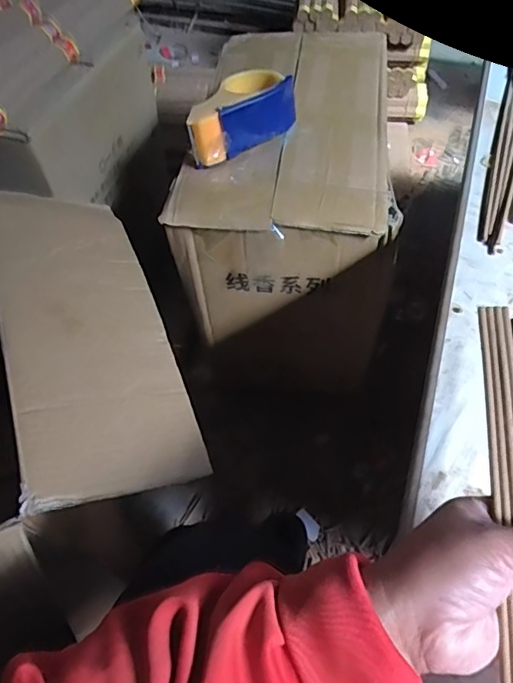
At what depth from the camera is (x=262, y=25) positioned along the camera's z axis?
62.13 inches

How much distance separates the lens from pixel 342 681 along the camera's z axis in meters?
0.232

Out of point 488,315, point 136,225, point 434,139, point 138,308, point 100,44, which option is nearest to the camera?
point 488,315

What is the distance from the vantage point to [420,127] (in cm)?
130.0

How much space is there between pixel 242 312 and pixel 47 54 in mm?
429

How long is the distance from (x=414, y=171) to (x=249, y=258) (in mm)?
738

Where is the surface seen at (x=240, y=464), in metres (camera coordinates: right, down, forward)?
(-0.026, 0.201, 0.836)

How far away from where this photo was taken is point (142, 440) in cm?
45.3

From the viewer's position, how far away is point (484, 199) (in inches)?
20.96

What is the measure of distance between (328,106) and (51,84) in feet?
1.205

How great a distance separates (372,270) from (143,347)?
12.00 inches

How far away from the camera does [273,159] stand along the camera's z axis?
2.058ft

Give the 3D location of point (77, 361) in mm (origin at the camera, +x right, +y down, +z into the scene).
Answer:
(-165, 18, 475)

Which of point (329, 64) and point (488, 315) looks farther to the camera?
point (329, 64)

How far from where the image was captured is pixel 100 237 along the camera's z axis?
23.80 inches

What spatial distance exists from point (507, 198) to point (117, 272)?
421 mm

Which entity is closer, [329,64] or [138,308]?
[138,308]

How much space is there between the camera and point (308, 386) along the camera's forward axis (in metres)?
0.857

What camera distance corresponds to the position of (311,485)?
816 millimetres

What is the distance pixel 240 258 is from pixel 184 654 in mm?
465

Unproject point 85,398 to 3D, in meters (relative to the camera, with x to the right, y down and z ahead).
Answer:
(-0.153, 0.051, 0.459)

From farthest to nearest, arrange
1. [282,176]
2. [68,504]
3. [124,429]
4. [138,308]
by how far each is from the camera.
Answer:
1. [282,176]
2. [138,308]
3. [124,429]
4. [68,504]

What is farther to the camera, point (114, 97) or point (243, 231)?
point (114, 97)
